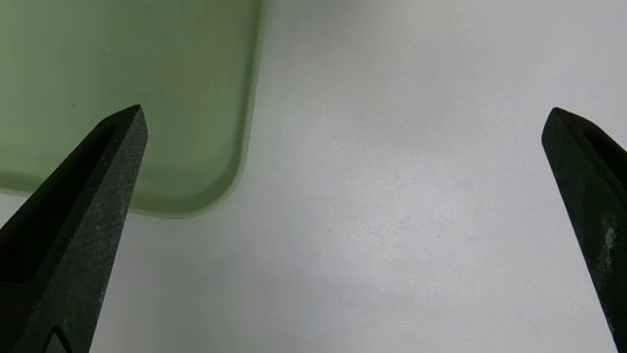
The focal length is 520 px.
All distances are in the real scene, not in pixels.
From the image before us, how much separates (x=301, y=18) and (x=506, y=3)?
3.82 inches

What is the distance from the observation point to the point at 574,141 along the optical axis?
0.103 meters

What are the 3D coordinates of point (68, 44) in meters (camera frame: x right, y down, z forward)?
(-0.116, -0.062, 0.240)

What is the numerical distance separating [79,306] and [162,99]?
0.180 m

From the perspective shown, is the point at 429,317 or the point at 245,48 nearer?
the point at 245,48

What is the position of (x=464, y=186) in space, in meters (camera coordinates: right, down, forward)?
(0.075, 0.005, 0.264)

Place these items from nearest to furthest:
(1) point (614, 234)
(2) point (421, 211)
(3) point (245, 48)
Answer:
(1) point (614, 234) < (3) point (245, 48) < (2) point (421, 211)

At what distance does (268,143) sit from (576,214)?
171 mm

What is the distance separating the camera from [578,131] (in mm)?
104

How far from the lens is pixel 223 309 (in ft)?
0.905

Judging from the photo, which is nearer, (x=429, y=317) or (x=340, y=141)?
(x=340, y=141)

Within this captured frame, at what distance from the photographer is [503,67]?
0.824ft

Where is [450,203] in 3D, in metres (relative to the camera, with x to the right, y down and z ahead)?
(0.069, 0.013, 0.266)

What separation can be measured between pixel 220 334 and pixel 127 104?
12.9 centimetres

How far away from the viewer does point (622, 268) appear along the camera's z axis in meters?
0.088

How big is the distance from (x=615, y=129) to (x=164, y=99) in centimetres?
22.2

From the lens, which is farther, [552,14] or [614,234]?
[552,14]

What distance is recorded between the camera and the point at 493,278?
0.277 metres

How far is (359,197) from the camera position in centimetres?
26.4

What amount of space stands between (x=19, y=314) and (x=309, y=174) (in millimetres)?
199

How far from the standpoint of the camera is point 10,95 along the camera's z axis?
244 millimetres

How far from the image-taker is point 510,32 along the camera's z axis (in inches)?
9.74

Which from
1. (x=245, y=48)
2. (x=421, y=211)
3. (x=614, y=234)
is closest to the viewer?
(x=614, y=234)
